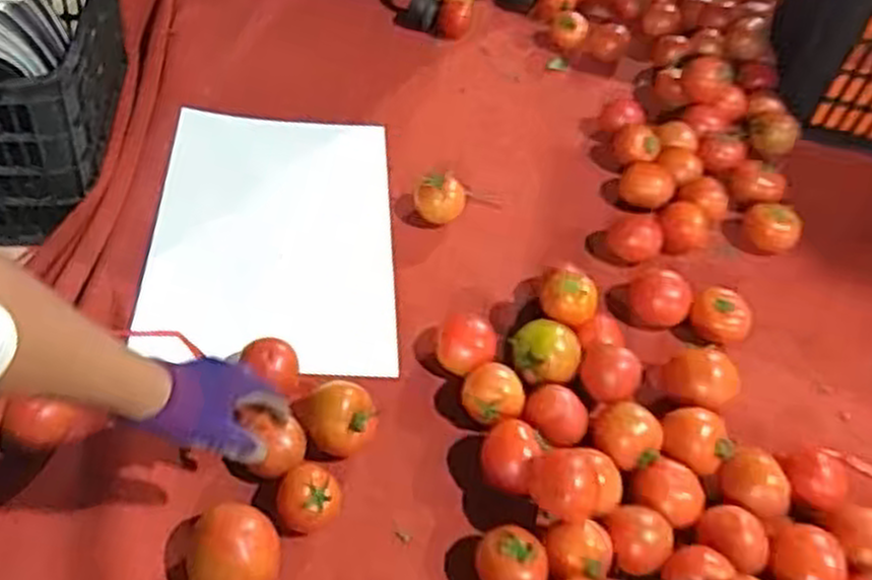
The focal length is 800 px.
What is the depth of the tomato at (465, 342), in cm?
89.1
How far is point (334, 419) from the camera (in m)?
0.778
